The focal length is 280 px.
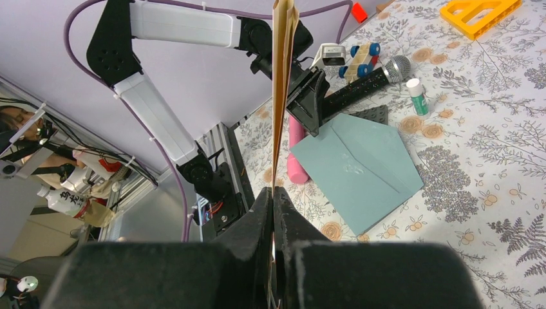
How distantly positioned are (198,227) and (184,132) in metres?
0.249

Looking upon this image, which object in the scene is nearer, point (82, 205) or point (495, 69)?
point (495, 69)

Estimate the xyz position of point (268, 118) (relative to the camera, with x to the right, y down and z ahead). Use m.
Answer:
(-0.019, -0.108, 0.765)

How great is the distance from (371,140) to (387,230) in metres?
0.161

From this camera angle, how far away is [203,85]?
830mm

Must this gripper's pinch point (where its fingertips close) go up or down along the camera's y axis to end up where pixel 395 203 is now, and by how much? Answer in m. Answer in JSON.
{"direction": "down", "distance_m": 0.053}

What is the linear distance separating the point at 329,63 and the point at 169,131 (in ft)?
1.110

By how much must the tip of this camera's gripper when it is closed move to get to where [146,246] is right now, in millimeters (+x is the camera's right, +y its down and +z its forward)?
(-15, -8, -116)

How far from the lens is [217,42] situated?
49.2 cm

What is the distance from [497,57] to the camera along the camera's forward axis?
46.6 cm

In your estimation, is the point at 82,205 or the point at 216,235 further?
the point at 82,205

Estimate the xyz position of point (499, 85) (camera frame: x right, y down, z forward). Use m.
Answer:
(0.355, -0.115, 0.437)

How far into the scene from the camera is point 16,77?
0.677 metres

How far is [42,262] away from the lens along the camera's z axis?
1.388m

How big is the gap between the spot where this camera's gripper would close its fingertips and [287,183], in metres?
0.438

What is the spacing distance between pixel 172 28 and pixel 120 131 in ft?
1.638

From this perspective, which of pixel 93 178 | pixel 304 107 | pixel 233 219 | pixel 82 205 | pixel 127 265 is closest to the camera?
pixel 127 265

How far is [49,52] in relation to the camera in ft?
2.177

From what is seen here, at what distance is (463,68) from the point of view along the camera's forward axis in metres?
0.493

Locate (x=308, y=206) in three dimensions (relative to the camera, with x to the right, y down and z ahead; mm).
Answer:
(62, 91, 520)

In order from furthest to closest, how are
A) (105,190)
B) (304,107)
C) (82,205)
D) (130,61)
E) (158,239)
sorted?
(105,190) → (82,205) → (158,239) → (304,107) → (130,61)

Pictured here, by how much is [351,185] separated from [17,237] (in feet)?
8.447

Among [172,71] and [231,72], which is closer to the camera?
[172,71]

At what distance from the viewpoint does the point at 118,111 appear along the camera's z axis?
79.5 cm

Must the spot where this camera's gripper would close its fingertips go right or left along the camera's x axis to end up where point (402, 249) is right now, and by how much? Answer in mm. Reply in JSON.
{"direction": "right", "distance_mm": 16}

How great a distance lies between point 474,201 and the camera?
367 mm

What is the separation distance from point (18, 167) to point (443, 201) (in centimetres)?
105.2
